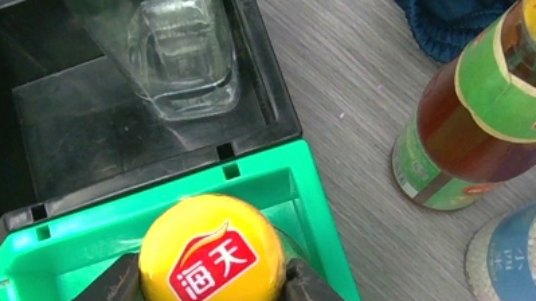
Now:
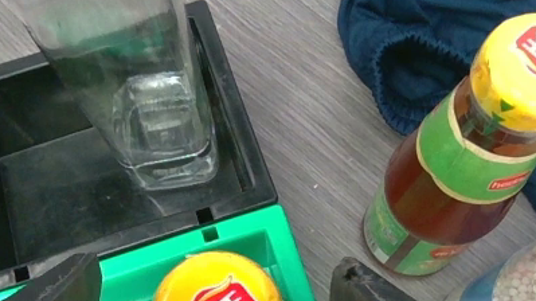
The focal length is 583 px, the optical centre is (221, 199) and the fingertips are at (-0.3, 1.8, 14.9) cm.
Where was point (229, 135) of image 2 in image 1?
[250, 62]
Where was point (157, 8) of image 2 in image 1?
out of view
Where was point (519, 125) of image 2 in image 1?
out of view
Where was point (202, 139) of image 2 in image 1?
[222, 67]
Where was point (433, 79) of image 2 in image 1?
out of view
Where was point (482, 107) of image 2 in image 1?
[535, 39]
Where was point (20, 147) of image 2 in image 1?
[34, 76]
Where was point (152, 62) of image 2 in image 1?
out of view
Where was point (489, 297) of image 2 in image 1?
[525, 238]
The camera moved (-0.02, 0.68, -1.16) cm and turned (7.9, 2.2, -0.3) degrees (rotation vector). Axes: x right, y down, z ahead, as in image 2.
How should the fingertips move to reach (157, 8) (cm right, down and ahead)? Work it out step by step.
Match in image 1: out of view, so can't triangulate
Depth ≈ 20.0 cm
Right of the camera = (x - centre x) · depth / focal length = (157 - 221) · 20.0 / 583 = -2.2 cm
Down from the camera = (y - centre y) · depth / focal length = (8 - 199) · 20.0 / 583 = -6.6 cm
From the fingertips = (right, down, depth) - fingertips = (-2.2, -6.6, 20.0) - (-0.3, 1.8, 14.9) = (-1.9, -8.4, 5.1) cm
If I closed now, would that point be between the fingertips? no
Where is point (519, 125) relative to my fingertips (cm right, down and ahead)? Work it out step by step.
Match in image 1: out of view, so can't triangulate
Depth ≈ 16.1 cm
Right of the camera = (x - centre x) · depth / focal length = (519 - 221) · 16.1 / 583 = 8.2 cm
Down from the camera = (y - centre y) · depth / focal length = (125 - 199) · 16.1 / 583 = -2.0 cm
From the fingertips = (right, down, depth) - fingertips = (8.2, -2.0, 16.1) - (-0.3, 1.8, 14.9) = (8.5, -3.8, 1.2) cm
If I closed now, would that point be between the fingertips? no
